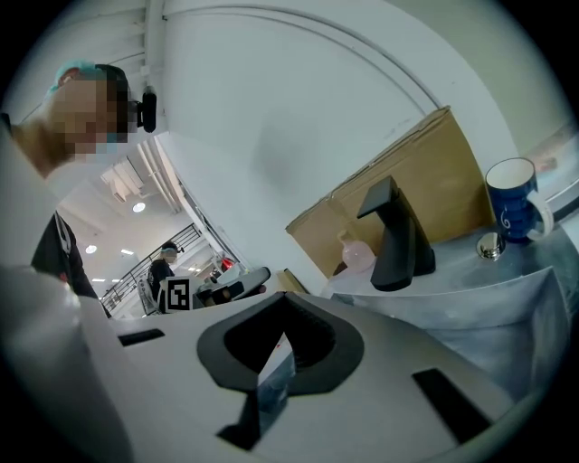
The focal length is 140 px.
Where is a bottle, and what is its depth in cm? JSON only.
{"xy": [358, 258], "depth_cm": 31.8}
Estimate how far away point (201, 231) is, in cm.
536.7
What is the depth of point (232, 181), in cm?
74.2
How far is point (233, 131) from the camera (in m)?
0.482
